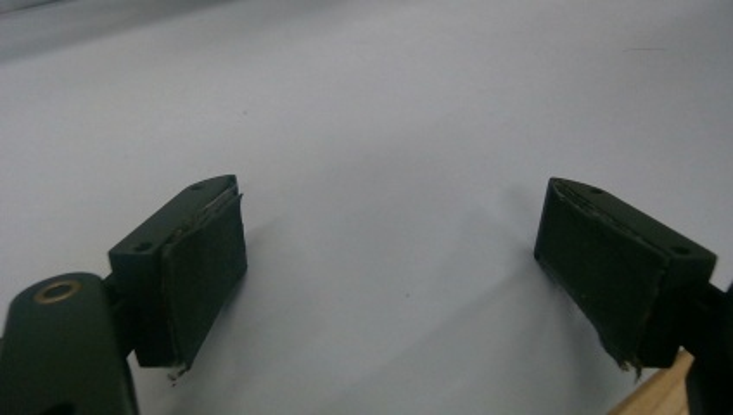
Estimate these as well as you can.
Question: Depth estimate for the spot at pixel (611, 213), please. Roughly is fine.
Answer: 7 cm.

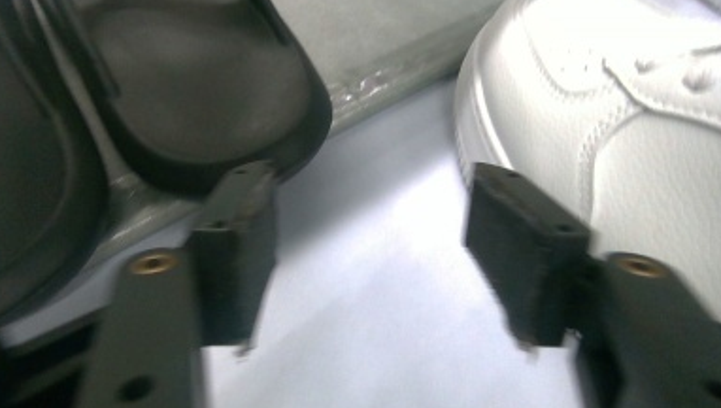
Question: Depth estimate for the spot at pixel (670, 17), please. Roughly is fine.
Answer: 15 cm.

